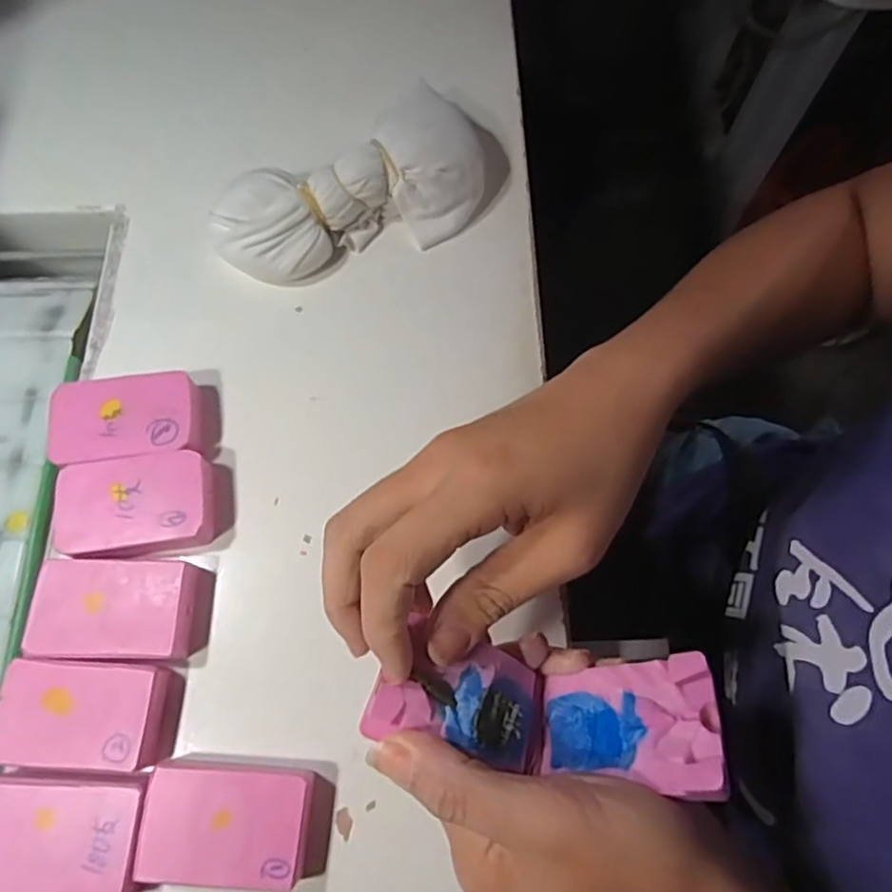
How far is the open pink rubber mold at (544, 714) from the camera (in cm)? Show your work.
Edges: (359, 720), (721, 732)
Actual span ≈ 13.1 cm
Span in the image = √((721 - 359)² + (732 - 720)²) = 362 px
Focal length ≈ 630 px
Depth = focal length × actual span / span in the image = 630 × 13.1 / 362 = 22.8 cm
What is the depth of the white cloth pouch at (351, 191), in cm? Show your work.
Edges: (219, 256), (474, 125)
Actual span ≈ 17.0 cm
Span in the image = √((474 - 219)² + (256 - 125)²) = 287 px
Depth = focal length × actual span / span in the image = 630 × 17.0 / 287 = 37.3 cm
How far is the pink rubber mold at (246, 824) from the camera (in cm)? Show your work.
Edges: (139, 824), (330, 824)
Actual span ≈ 8.2 cm
Span in the image = 330 - 139 = 191 px
Depth = focal length × actual span / span in the image = 630 × 8.2 / 191 = 27.0 cm
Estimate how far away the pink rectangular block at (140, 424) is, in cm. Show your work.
Edges: (48, 425), (203, 409)
Actual span ≈ 8.3 cm
Span in the image = √((203 - 48)² + (425 - 409)²) = 156 px
Depth = focal length × actual span / span in the image = 630 × 8.3 / 156 = 33.5 cm
